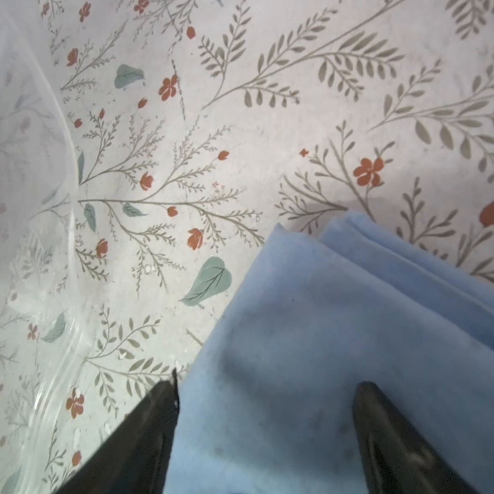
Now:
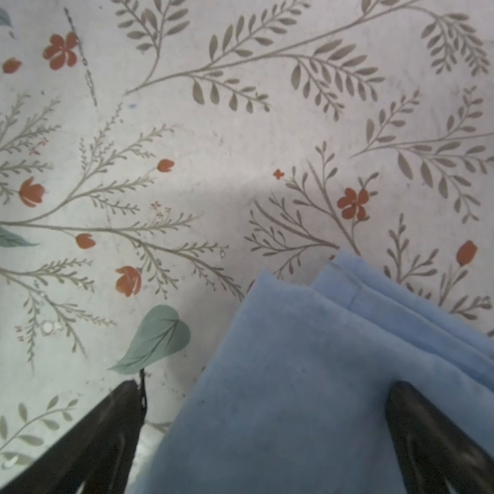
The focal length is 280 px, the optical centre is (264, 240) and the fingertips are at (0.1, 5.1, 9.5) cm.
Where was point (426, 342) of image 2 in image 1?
[423, 291]
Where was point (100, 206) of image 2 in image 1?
[182, 187]
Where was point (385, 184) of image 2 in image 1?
[400, 151]
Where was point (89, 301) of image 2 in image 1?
[171, 252]
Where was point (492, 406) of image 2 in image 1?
[491, 362]
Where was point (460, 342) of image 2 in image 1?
[462, 293]
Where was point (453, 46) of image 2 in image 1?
[483, 7]
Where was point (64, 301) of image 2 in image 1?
[158, 252]
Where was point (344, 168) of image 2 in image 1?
[361, 141]
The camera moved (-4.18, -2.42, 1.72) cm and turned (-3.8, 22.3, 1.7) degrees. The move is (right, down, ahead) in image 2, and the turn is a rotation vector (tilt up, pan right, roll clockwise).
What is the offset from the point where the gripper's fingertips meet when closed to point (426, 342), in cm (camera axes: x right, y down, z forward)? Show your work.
Same point in image 1: (423, 291)
Lens distortion: small
With the camera's turn undone = (423, 291) rotated by (3.8, -22.3, -1.7) degrees = (300, 264)
Disparity in x = 300 - 426 = -126 px
Pixels from centre = 300 - 264 = 36 px
Depth = (focal length * move right - pixels from centre * move ahead) / disparity = (280 * (-4.18) - 36 * 1.72) / (-126) = (-1170.4 - 61.92) / (-126) = -1232.32 / (-126) = 9.8 cm
Right of the camera ≈ 5.6 cm
Down from the camera ≈ 3.3 cm
Offset = (right, down, depth) - fingertips = (5.6, 3.3, 9.8) - (0.1, 5.1, 9.5) = (5.5, -1.8, 0.3) cm
Would the fingertips close on that exact spot? no
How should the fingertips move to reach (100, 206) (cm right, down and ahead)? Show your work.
Same point in image 1: (182, 187)
Lens distortion: small
With the camera's turn undone = (182, 187) rotated by (3.8, -22.3, -1.7) degrees = (35, 157)
Disparity in x = 35 - 100 = -65 px
Pixels from centre = 35 - 264 = -229 px
Depth = (focal length * move right - pixels from centre * move ahead) / disparity = (280 * (-4.18) - (-229) * 1.72) / (-65) = (-1170.4 - (-393.88)) / (-65) = -776.52 / (-65) = 11.9 cm
Right of the camera = (x - centre x) * depth / focal length = (100 - 264) * 11.9 / 280 = -7.0 cm
Down from the camera = (y - centre y) * depth / focal length = (206 - 240) * 11.9 / 280 = -1.4 cm
Offset = (right, down, depth) - fingertips = (-7.0, -1.4, 11.9) - (0.1, 5.1, 9.5) = (-7.1, -6.5, 2.4) cm
Would the fingertips close on that exact spot? no
